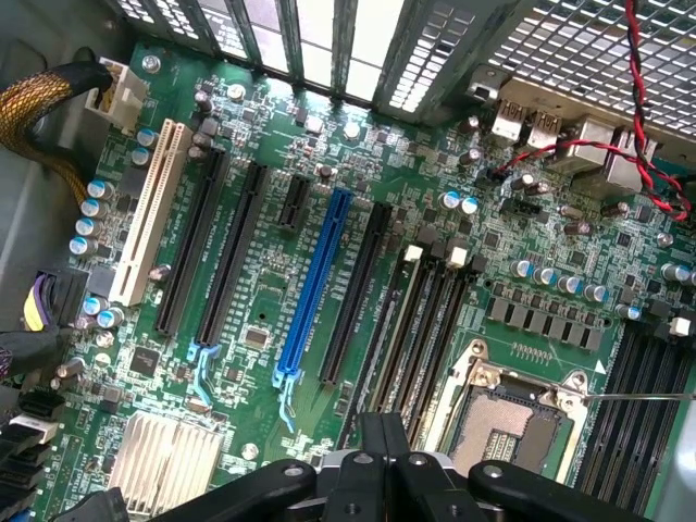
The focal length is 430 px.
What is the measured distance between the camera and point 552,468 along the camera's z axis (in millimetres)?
220

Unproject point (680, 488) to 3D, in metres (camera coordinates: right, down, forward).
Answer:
(0.171, 0.115, 0.218)

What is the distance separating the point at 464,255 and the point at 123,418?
7.18 inches

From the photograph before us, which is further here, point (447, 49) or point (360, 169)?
point (360, 169)

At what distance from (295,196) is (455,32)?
0.10m

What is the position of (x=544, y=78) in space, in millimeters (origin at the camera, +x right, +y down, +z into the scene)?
(80, -76, 173)

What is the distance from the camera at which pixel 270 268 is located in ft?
0.69

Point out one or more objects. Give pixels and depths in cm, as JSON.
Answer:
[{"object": "CPU socket", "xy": [511, 418], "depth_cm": 21.7}]

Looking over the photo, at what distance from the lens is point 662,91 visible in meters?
0.16

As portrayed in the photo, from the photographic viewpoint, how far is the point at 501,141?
0.20 m

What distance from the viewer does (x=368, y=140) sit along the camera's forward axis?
211 mm

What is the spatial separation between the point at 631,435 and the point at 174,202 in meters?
0.26

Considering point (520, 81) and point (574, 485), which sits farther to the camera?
point (574, 485)

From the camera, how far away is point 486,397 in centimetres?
21.6

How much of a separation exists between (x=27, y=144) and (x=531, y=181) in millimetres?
209

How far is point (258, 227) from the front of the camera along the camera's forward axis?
209mm

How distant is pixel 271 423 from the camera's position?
212 millimetres
